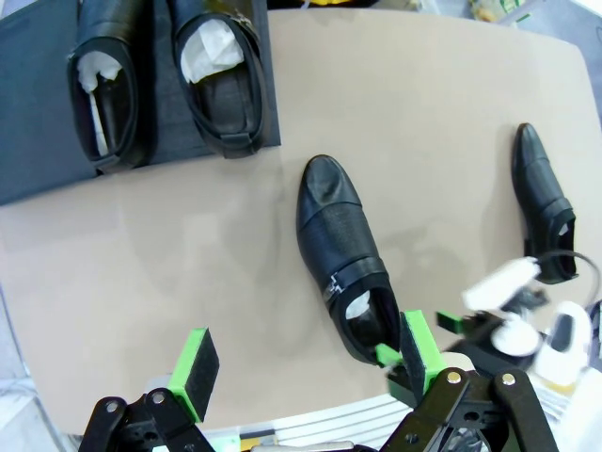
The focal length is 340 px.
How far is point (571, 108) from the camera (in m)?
0.524
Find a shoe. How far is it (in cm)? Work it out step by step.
Position in the image: (337, 245)
Edges: (311, 272), (376, 248)
Size in pixels = √((376 − 311)² + (272 − 248)²) = 69 px
Actual size ≈ 8.4 cm
Depth = focal length × actual size ÷ size in pixels = 340 × 8.4 ÷ 69 = 41.4 cm
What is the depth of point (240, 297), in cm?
44.5
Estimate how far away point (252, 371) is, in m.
0.455
